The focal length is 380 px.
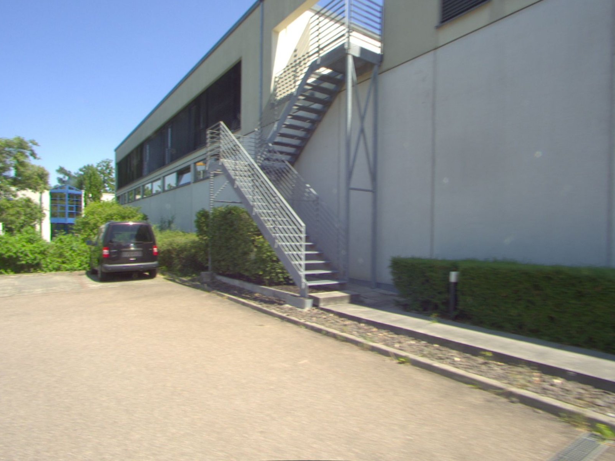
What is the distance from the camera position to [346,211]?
963 cm

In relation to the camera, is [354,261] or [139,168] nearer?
[354,261]

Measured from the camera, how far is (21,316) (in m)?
6.92

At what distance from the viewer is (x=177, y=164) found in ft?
69.7

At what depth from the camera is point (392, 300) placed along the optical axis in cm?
751

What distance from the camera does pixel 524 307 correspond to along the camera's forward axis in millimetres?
4987

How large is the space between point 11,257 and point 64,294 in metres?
6.74

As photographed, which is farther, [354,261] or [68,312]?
[354,261]

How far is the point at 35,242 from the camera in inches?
548

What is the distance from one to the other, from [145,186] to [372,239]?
24.2 metres

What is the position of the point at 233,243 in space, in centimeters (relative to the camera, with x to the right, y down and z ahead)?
(-190, 33, 962)

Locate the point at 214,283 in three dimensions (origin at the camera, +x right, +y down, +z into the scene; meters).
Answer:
(-2.53, 1.40, 10.24)

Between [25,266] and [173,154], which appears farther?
[173,154]

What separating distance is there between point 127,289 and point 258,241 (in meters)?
3.89

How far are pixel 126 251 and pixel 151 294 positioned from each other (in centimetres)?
317

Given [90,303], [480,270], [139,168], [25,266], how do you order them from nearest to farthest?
[480,270]
[90,303]
[25,266]
[139,168]

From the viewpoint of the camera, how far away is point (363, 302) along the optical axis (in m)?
7.24

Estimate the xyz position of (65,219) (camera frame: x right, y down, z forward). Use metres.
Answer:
(-35.04, -1.55, 54.31)

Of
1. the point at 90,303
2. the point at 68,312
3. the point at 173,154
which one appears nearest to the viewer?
the point at 68,312

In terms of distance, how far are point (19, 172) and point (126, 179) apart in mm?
18523

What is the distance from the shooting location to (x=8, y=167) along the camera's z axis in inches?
668

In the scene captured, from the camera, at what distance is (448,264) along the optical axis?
6.02 meters

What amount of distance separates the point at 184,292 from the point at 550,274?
7.86 m
